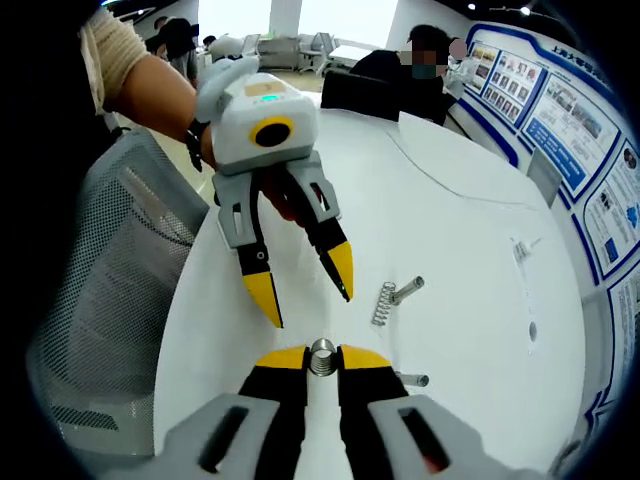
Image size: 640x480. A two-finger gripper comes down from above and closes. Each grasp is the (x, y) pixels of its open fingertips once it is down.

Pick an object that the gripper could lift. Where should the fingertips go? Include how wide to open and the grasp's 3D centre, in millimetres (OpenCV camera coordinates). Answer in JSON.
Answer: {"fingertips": [[398, 283], [412, 300]], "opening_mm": 25, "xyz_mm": [88, 49, 213]}

